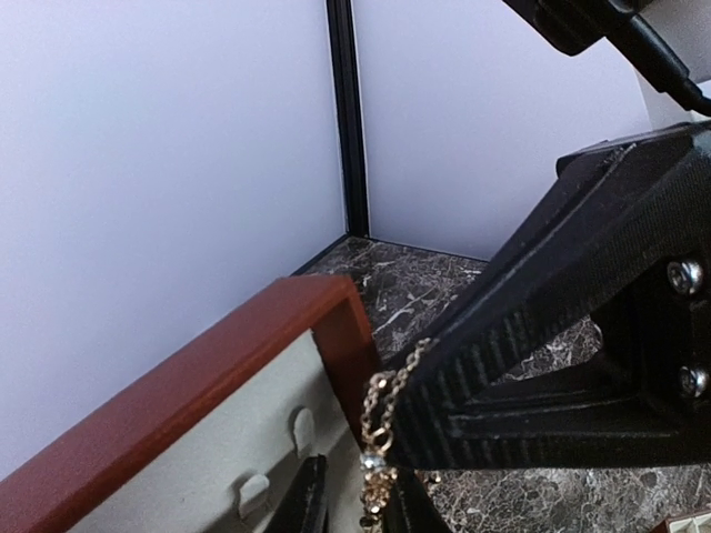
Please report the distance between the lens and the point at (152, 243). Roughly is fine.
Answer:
37 centimetres.
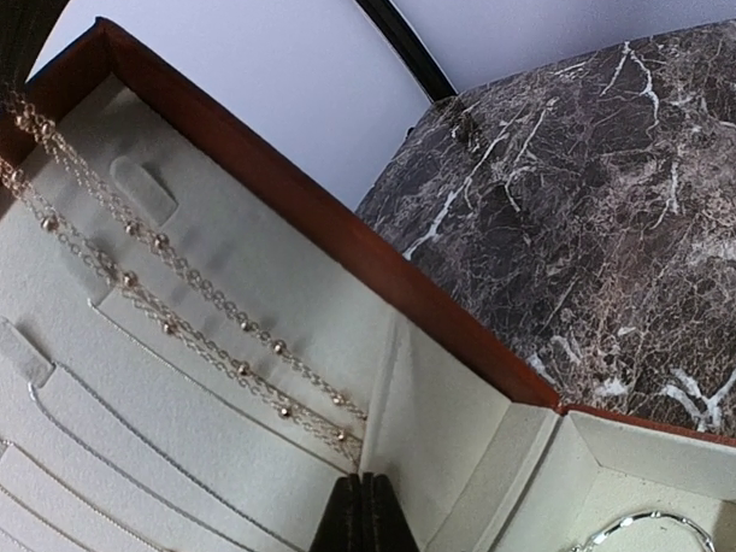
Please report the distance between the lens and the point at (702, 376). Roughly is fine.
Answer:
13 centimetres.
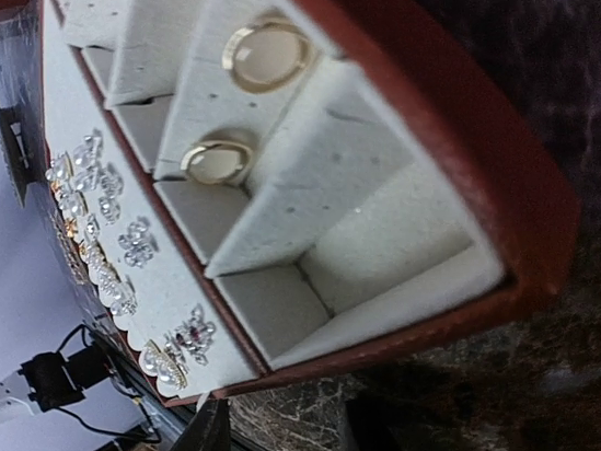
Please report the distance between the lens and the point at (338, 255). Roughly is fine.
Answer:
7 centimetres.
